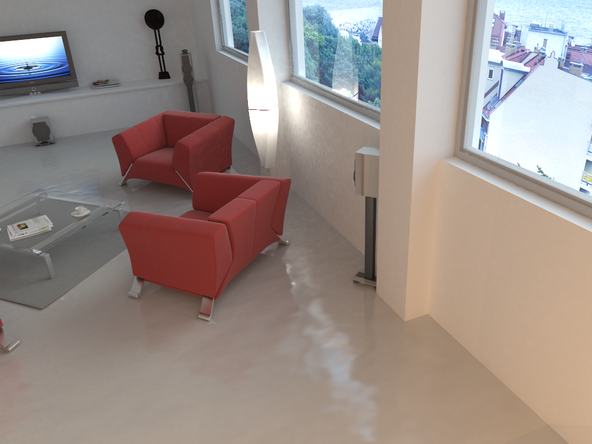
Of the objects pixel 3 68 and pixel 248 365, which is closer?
pixel 248 365

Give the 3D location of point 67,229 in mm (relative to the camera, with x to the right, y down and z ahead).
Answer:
(-2069, 71, 4650)

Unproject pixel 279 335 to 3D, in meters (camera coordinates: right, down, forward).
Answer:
(-0.12, 0.80, 3.63)

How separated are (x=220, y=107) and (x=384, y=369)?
6.15 m

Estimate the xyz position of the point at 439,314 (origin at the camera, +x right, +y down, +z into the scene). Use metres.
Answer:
(1.01, 0.65, 3.62)

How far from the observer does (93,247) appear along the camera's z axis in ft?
16.2

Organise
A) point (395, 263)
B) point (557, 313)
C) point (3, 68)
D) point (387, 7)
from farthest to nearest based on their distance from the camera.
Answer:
point (3, 68) > point (395, 263) > point (387, 7) > point (557, 313)

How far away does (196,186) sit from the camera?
15.3 ft

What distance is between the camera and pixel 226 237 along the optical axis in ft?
12.1

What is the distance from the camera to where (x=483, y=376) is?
3.18 m

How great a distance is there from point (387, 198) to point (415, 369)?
1143 millimetres

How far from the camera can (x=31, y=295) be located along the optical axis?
4229 mm

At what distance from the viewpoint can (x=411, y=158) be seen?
3.15 m

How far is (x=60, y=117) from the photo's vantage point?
825 cm

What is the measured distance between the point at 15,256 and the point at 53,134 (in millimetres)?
4099

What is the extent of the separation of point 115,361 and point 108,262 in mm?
1411

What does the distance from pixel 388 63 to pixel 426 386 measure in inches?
78.5

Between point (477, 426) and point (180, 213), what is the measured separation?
3.71 meters

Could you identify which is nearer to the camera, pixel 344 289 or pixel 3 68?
pixel 344 289

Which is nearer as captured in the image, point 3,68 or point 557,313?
point 557,313

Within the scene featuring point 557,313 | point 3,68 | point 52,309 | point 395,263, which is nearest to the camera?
point 557,313

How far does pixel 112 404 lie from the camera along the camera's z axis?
3125mm

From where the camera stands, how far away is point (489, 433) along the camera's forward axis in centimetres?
280
